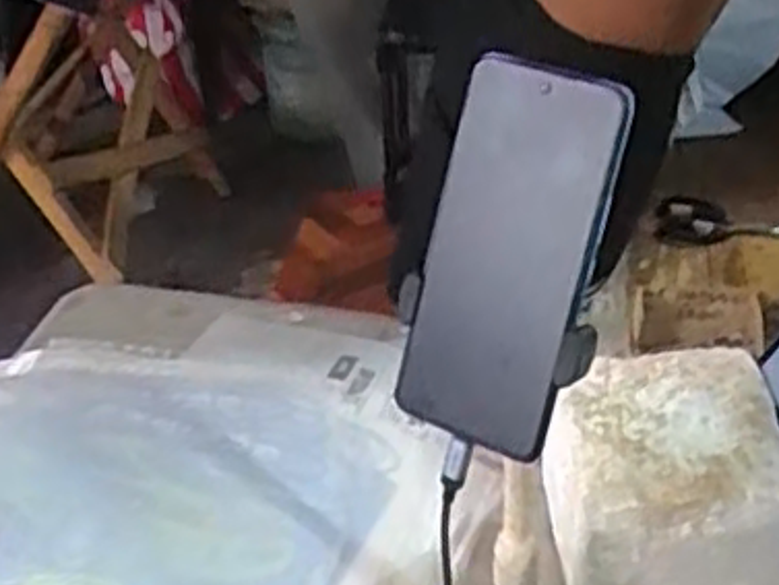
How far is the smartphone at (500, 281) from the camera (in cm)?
50.5
